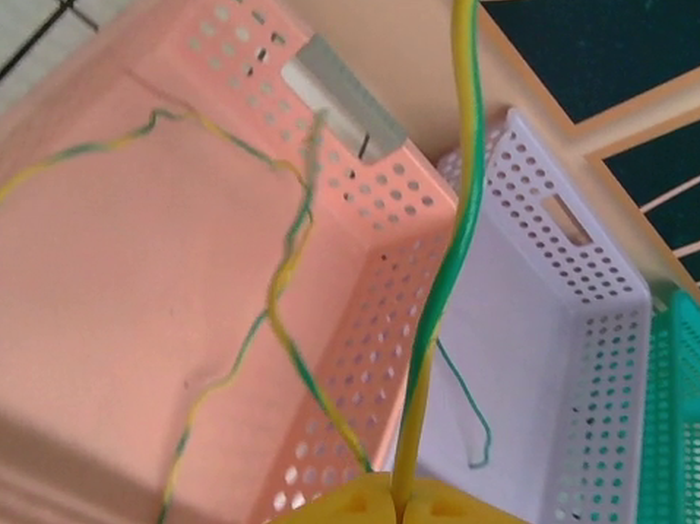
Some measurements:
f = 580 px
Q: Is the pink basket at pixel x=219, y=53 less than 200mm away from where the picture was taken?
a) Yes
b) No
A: b
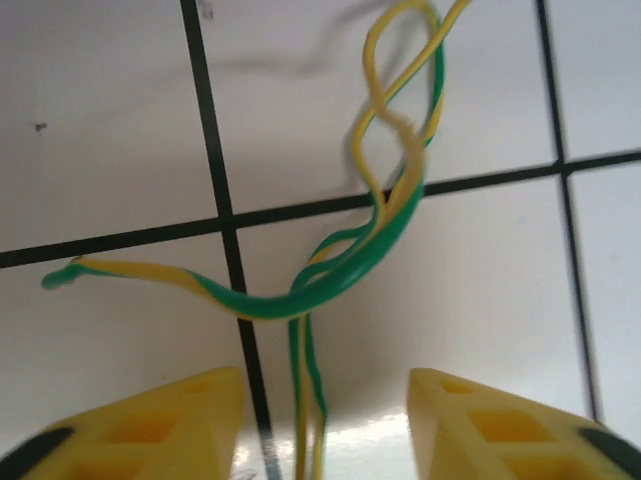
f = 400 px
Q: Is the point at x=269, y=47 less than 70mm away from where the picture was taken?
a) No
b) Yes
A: a
